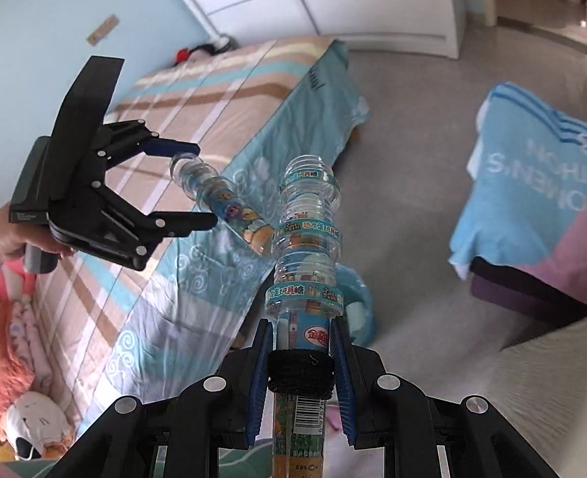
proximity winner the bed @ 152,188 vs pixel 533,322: pixel 533,322
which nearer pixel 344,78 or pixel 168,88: pixel 344,78
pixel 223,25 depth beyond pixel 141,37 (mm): 260
